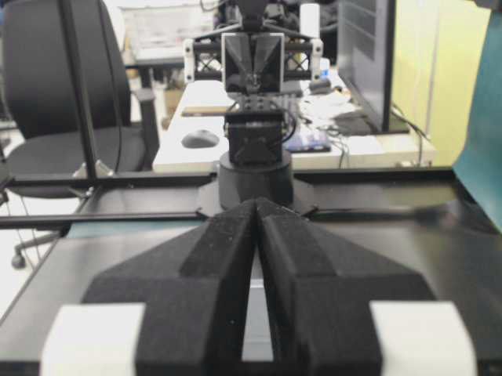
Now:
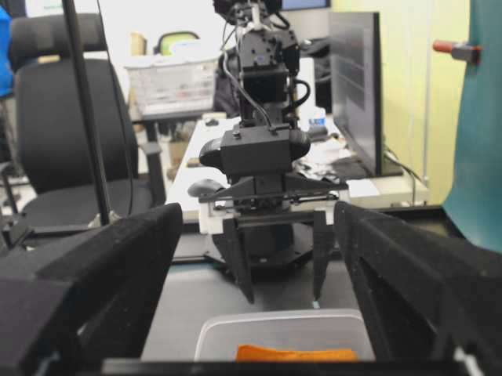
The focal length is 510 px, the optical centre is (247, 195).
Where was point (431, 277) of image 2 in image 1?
on the gripper
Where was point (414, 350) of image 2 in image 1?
on the gripper
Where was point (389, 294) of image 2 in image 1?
on the gripper
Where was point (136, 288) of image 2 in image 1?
on the gripper
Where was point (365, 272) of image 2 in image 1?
on the gripper
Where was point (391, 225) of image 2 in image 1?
on the gripper
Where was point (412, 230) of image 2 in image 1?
on the gripper
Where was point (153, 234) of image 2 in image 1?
on the gripper
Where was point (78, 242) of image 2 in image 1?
on the gripper
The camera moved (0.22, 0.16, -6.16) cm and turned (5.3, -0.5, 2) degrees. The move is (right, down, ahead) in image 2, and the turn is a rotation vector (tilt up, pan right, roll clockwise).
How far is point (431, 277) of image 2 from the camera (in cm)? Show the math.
Same point in image 1: it moves with the camera, so can't triangulate
Depth ≈ 9.6 cm
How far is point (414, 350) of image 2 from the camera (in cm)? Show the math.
Same point in image 1: it moves with the camera, so can't triangulate
Depth ≈ 11.4 cm
